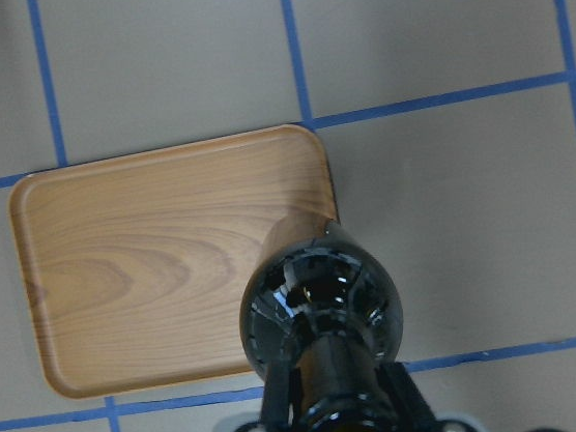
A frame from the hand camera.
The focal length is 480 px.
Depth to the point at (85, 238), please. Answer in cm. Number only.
47.1
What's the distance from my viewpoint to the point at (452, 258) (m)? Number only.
0.443
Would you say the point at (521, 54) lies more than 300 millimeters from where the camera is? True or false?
True.
